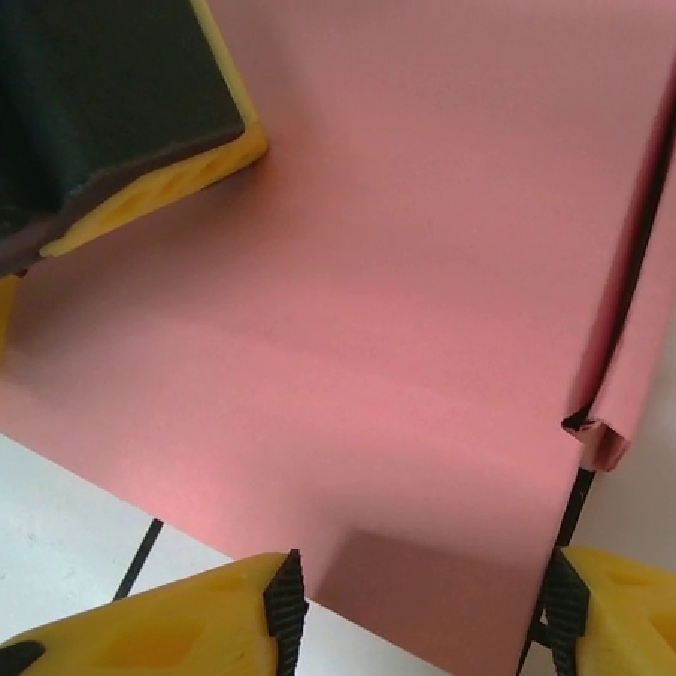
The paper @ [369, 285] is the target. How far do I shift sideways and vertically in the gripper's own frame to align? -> 1.0 cm to the left, 3.8 cm up
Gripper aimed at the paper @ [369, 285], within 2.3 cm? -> no
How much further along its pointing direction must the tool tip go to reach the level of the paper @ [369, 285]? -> 3.1 cm
